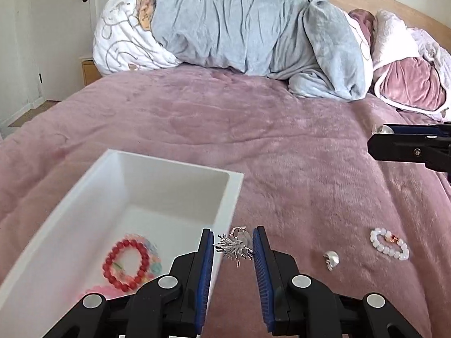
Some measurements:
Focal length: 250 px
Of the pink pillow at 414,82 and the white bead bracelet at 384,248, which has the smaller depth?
the white bead bracelet
